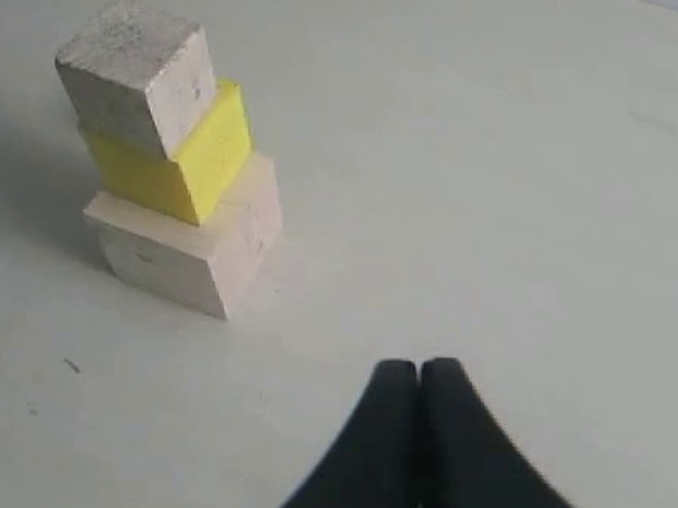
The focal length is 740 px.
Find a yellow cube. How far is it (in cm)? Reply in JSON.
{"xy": [182, 185], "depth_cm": 38.9}
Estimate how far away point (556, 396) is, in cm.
45.6
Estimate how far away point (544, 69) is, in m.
0.622
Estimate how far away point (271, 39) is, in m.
0.633
